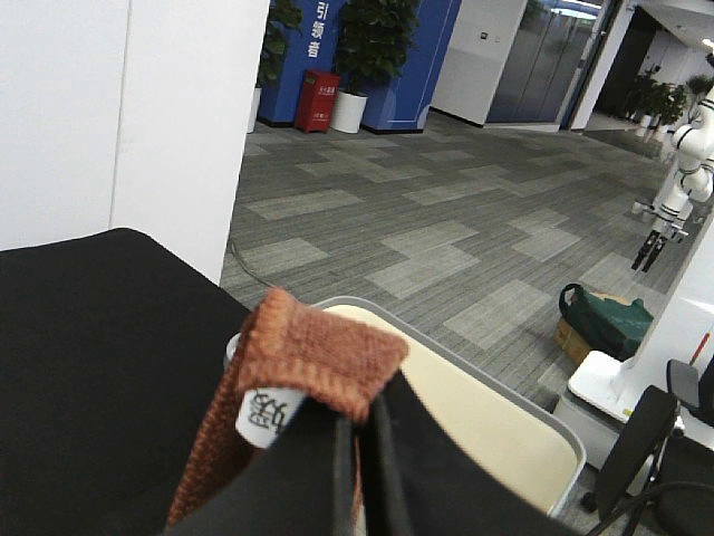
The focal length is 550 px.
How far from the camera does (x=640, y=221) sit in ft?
15.862

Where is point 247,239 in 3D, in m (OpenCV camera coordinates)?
(-0.545, -0.021, 2.788)

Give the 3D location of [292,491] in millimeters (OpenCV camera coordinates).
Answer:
(-8, 30, 68)

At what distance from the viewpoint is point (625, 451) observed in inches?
51.40

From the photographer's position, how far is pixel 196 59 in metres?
1.207

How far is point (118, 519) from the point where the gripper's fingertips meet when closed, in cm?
61.7

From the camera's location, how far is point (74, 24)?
0.956 metres

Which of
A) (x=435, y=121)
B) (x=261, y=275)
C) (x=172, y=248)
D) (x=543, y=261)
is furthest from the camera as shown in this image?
(x=435, y=121)

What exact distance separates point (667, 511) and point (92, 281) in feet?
4.163

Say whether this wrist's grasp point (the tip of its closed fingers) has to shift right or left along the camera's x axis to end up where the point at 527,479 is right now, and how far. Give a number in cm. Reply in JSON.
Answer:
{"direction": "right", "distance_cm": 19.3}

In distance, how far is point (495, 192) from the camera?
460.0 centimetres

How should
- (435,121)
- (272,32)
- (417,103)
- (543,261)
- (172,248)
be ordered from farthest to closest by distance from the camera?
(435,121), (417,103), (272,32), (543,261), (172,248)

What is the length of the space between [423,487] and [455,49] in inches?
271.63

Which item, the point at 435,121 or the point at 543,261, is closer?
the point at 543,261

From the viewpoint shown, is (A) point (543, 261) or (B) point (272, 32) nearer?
(A) point (543, 261)

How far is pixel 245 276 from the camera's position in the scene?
246.5 centimetres

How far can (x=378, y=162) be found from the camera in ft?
15.117

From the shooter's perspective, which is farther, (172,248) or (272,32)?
(272,32)

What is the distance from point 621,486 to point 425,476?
4.789 ft

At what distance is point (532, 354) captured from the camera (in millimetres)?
2463

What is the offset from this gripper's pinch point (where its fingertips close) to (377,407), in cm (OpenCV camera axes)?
(0.4, -0.5, -3.0)

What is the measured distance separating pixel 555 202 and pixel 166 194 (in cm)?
405.7

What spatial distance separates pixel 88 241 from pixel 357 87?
442.5cm

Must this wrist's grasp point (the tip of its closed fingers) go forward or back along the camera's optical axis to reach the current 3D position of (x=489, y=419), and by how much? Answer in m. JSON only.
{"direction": "forward", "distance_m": 0.538}

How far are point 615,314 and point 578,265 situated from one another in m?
1.208

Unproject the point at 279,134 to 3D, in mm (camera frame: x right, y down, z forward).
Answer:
(-633, -915, 4628)

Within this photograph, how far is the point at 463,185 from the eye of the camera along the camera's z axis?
4547 millimetres
